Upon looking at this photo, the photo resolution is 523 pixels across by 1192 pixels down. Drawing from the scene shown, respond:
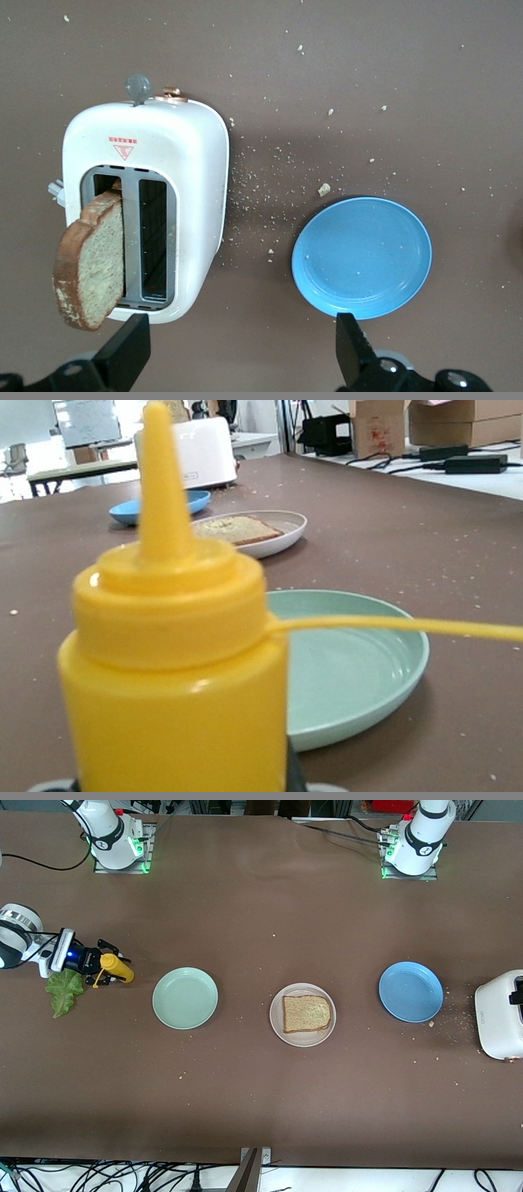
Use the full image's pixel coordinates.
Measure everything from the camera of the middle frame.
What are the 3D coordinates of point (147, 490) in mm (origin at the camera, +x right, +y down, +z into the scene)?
(-20, -18, 84)

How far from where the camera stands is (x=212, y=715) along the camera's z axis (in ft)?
0.28

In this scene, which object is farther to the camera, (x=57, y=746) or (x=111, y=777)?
(x=57, y=746)

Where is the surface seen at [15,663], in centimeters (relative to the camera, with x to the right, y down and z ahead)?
(-21.1, 5.8, 41.9)

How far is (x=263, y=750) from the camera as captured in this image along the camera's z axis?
9.8 centimetres

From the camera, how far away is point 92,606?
84mm

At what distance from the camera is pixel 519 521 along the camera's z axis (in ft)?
2.07

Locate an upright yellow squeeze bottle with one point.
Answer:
(172, 692)

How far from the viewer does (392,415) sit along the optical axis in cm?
132.4

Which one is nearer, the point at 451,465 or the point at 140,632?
the point at 140,632

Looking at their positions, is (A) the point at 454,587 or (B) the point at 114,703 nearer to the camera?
(B) the point at 114,703

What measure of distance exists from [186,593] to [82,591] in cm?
1.9

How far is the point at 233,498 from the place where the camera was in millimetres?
1043

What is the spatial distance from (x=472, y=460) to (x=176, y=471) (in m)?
1.03

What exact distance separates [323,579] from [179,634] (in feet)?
1.46

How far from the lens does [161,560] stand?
0.279 feet

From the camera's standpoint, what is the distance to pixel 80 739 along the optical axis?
0.09 m

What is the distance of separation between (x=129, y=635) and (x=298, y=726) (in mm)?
213
